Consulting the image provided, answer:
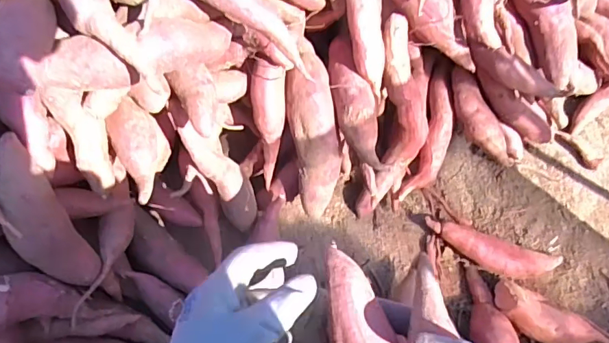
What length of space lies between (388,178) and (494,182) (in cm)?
16.9

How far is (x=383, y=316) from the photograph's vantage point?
0.318 metres

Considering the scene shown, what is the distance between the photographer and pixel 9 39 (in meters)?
0.311

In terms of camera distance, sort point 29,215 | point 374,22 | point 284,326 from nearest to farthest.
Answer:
point 284,326
point 29,215
point 374,22

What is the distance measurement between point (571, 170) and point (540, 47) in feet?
0.693

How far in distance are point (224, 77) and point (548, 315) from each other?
465 millimetres

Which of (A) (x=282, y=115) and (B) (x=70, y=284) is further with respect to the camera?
(A) (x=282, y=115)

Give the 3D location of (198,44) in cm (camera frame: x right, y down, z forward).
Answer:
(-9.0, -10.8, 40.4)

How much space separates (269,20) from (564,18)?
0.353 meters

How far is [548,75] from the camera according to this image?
1.806 ft

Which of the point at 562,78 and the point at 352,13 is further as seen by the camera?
the point at 562,78

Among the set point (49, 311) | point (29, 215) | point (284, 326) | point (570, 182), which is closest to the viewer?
point (284, 326)

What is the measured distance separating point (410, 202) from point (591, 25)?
330 millimetres

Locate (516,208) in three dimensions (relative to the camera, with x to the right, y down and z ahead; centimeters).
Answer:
(28.5, 4.9, 63.8)

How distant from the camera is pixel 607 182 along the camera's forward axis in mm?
672

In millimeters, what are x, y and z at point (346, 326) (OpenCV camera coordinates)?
(27, 100, 307)

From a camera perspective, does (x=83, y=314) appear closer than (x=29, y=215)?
No

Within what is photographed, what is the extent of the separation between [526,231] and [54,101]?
0.572 meters

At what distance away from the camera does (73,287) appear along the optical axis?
1.513 feet

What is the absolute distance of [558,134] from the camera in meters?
0.672

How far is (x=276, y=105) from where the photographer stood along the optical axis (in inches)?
20.31

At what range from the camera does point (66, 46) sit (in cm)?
35.9

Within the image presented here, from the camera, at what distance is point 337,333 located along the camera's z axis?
0.310 meters
